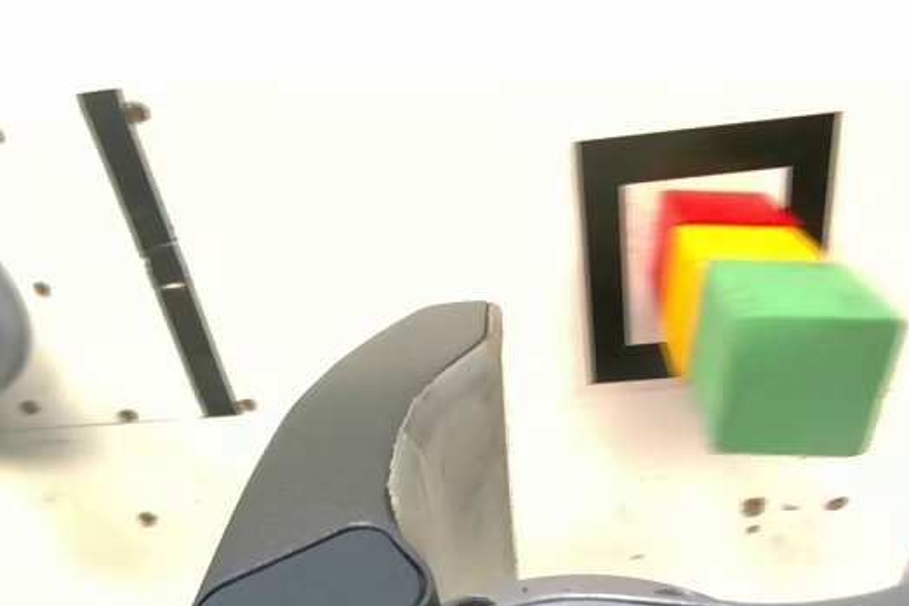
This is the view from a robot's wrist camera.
what's the real distance the yellow cube at <699, 242> to the matte green cube at <796, 346>
(in cm) -> 6.1 cm
open gripper how much for the matte green cube at <796, 346>, in cm? -> 5.2 cm
Do you think the yellow cube at <699, 242> or the matte green cube at <796, 346> is closer to the camera? -> The matte green cube
